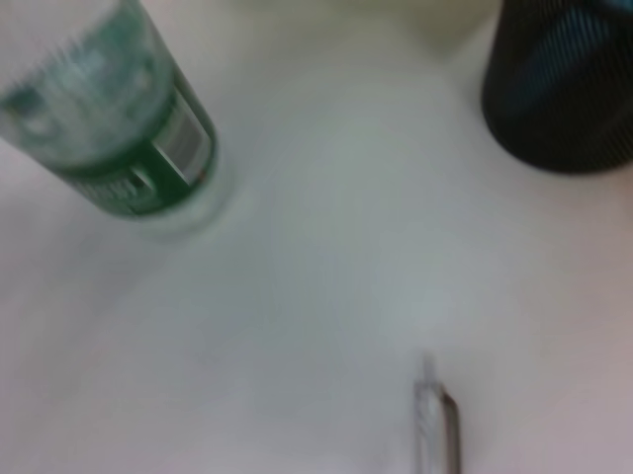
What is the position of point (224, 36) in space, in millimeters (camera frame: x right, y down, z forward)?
(-50, -102, 303)

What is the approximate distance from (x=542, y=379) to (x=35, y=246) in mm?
223

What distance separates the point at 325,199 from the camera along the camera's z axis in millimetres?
264

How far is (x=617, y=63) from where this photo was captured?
196mm

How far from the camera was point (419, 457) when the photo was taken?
0.220m

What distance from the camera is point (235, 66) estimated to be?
0.295 metres

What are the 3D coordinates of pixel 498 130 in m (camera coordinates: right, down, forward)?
(0.075, -0.046, 0.258)

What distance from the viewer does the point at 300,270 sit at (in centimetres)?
25.4

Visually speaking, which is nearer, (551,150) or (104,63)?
(104,63)

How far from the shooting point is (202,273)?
0.850ft

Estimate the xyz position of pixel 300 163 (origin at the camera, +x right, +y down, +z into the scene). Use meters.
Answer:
(-0.011, -0.034, 0.272)

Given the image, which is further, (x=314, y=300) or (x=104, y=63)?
(x=314, y=300)

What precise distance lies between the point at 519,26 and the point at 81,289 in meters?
0.207

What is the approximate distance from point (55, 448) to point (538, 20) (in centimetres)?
24.2

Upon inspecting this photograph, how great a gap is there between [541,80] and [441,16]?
86 millimetres

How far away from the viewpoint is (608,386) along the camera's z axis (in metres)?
0.224

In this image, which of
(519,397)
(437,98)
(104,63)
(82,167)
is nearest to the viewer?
(104,63)

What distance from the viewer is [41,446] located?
24.2cm

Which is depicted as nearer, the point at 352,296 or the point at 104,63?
the point at 104,63

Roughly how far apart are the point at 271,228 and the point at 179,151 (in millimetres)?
62

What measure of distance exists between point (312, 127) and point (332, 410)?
12.7 cm

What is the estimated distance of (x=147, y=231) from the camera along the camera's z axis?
261mm

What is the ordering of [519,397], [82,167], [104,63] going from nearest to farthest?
[104,63]
[82,167]
[519,397]
